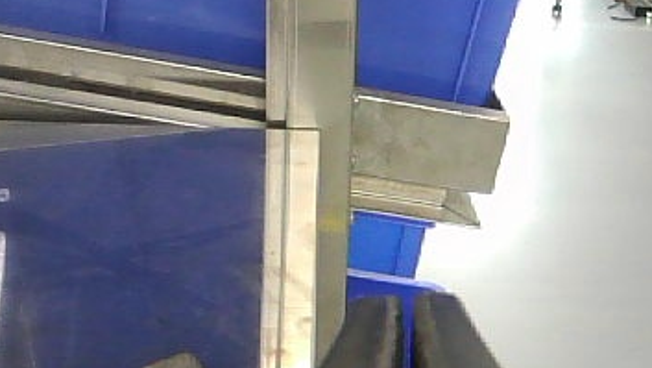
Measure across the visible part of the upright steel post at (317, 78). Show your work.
Real size ≈ 6.4 cm
Endpoints: (264, 78), (353, 79)
Size in the image = sqrt((353 - 264)^2 + (79 - 78)^2) = 89 px
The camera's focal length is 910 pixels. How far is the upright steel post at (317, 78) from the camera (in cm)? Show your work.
Distance = focal length * real size / size in the image = 910 * 6.4 / 89 = 65.4 cm
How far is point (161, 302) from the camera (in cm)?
44.2
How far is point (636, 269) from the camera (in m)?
2.153
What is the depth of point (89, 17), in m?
0.721
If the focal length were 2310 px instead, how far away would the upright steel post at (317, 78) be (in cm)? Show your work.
Distance = focal length * real size / size in the image = 2310 * 6.4 / 89 = 166.1 cm
